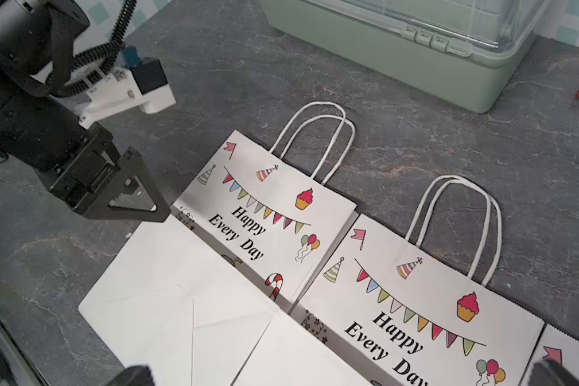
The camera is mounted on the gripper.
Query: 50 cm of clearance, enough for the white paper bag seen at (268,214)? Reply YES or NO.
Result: YES.
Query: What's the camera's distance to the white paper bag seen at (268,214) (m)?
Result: The white paper bag seen at (268,214) sits about 0.477 m away.
